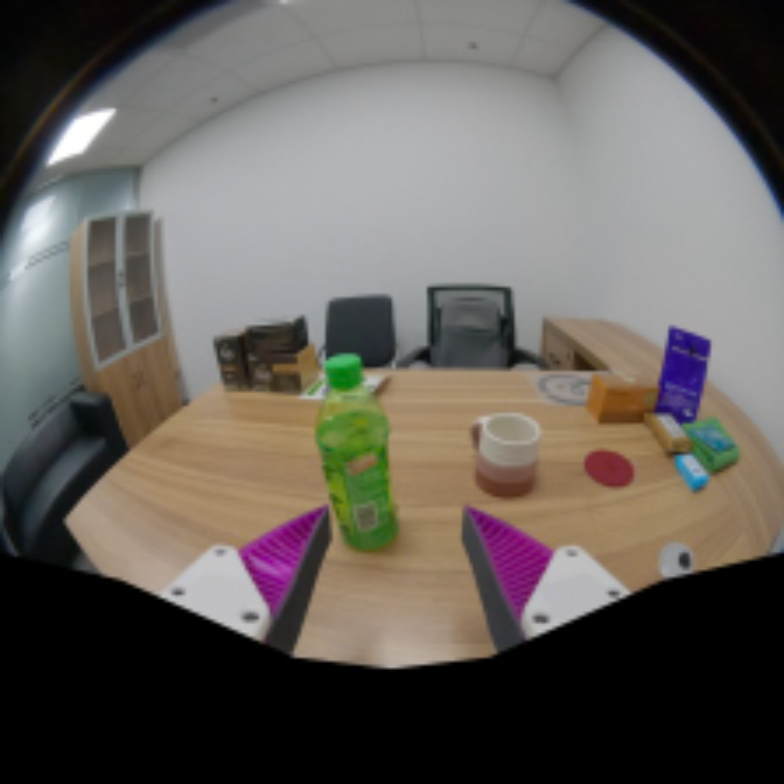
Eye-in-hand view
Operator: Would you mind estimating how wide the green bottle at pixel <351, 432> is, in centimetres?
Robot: Maybe 4.7 centimetres.
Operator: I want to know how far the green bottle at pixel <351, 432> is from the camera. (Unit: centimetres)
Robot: About 21.2 centimetres from the camera.
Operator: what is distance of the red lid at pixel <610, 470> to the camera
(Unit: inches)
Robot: About 13.4 inches from the camera.
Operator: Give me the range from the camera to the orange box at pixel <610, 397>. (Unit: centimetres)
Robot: Roughly 43.3 centimetres.
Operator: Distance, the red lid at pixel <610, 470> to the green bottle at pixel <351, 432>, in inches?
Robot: I get 14.6 inches.
